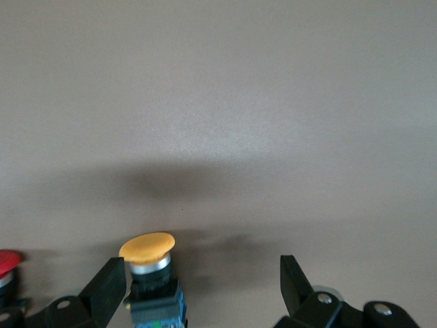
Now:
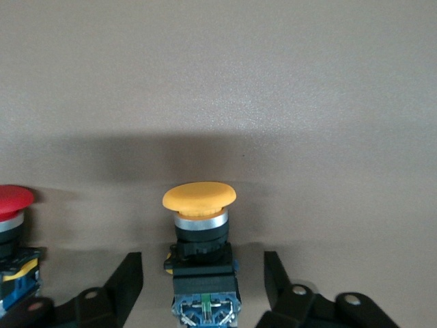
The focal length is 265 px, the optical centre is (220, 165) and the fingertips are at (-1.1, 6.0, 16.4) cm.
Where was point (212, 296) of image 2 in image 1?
[161, 322]
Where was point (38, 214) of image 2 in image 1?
[24, 271]
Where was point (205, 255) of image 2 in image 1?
[153, 291]
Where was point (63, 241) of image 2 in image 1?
[45, 291]
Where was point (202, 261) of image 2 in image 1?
[152, 296]
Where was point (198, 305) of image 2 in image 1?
out of view
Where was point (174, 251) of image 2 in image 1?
[131, 290]
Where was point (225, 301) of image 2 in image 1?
[172, 325]
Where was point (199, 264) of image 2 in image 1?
[149, 298]
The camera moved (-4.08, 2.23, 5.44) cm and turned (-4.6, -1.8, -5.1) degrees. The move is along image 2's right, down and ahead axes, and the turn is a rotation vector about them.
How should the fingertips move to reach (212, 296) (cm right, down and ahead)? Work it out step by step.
Same point in image 1: (161, 322)
Lens distortion: small
With the camera's turn undone = (161, 322) rotated by (4.6, 1.8, 5.1) degrees = (160, 288)
Parallax in x = 160 - 212 = -52 px
Pixels from centre = 160 - 220 = -60 px
Depth = (focal length * move right - pixels from centre * move ahead) / parallax = (265 * (-4.08) - (-60) * 5.44) / (-52) = (-1081.2 - (-326.4)) / (-52) = -754.8 / (-52) = 14.5 cm
Right of the camera = (x - centre x) * depth / focal length = (212 - 220) * 14.5 / 265 = -0.4 cm
Down from the camera = (y - centre y) * depth / focal length = (296 - 165) * 14.5 / 265 = 7.2 cm
From the fingertips = (right, down, depth) - fingertips = (-0.4, 7.2, 14.5) - (-1.1, 6.0, 16.4) = (0.7, 1.2, -1.9) cm
Between the fingers? maybe
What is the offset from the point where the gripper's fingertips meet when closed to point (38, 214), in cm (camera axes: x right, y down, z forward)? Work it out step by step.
Same point in image 1: (24, 271)
Lens distortion: small, but there's too little parallax to triangulate reliably
Depth by eye ~ 16.4 cm
Right of the camera ~ -11.4 cm
Down from the camera ~ 3.1 cm
From the fingertips = (right, down, depth) - fingertips = (-11.4, 3.1, 16.4) - (-1.1, 6.0, 16.4) = (-10.3, -2.9, 0.0) cm
Between the fingers? no
